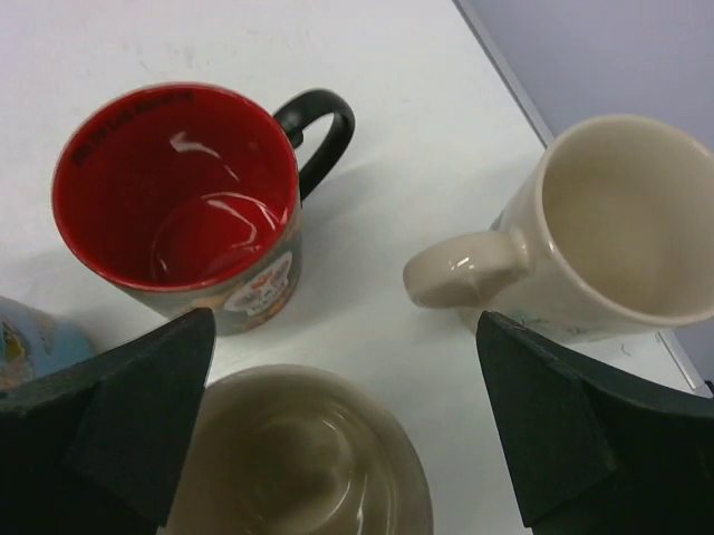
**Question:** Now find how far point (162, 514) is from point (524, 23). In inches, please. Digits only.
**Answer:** 17.2

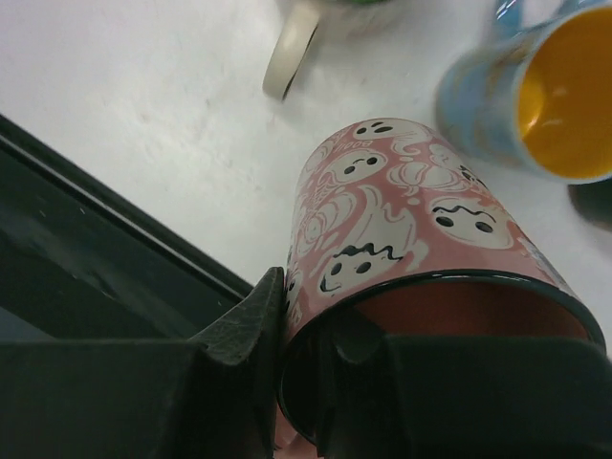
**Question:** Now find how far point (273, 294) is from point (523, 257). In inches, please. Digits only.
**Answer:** 2.6

